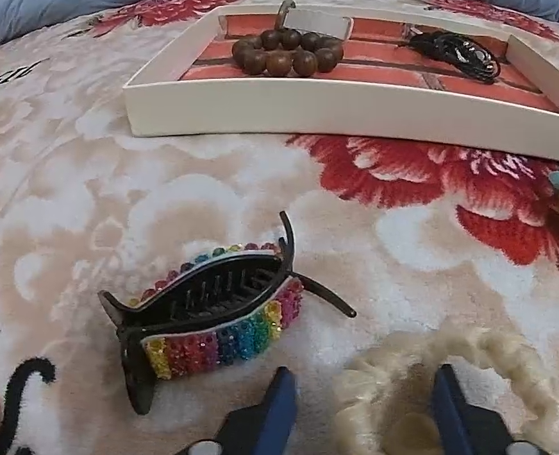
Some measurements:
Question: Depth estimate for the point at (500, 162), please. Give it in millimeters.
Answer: 216 millimeters

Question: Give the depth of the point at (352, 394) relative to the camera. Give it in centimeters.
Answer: 9.9 centimeters

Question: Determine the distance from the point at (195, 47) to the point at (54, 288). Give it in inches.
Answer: 10.2 inches

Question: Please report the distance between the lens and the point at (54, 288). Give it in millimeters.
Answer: 155 millimeters

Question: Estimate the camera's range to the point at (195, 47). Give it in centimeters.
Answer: 33.3 centimeters

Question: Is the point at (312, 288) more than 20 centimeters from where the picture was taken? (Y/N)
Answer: N

